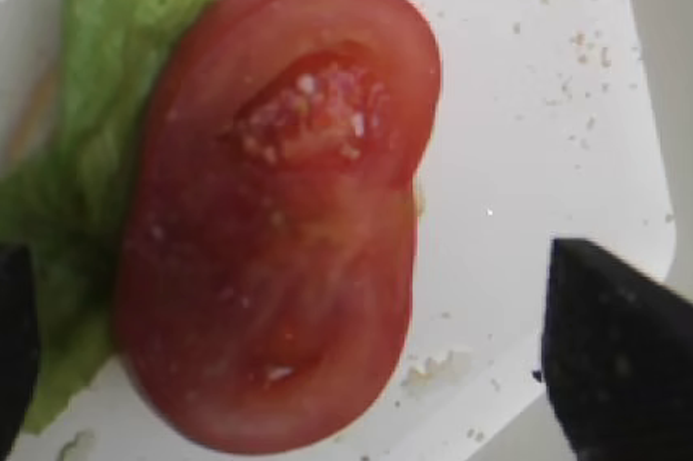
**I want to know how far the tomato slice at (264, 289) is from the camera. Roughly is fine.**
It's roughly 0.14 m from the lens.

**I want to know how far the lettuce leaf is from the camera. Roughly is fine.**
It's roughly 0.12 m from the lens.

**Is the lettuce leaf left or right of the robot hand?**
Pretty sure it's left.

